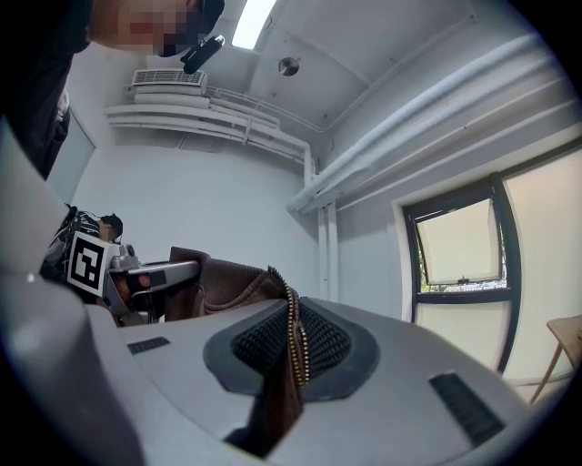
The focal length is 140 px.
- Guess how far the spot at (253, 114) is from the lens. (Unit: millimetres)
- Roughly 1359 millimetres from the viewpoint.
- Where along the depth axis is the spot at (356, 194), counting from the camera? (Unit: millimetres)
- Maybe 1481 millimetres.
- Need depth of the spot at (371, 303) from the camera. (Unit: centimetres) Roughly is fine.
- Estimated at 117 centimetres.
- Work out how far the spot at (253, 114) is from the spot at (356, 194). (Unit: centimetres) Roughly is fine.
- The distance is about 161 centimetres.
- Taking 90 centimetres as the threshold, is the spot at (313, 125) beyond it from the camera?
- yes
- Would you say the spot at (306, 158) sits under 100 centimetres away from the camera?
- no
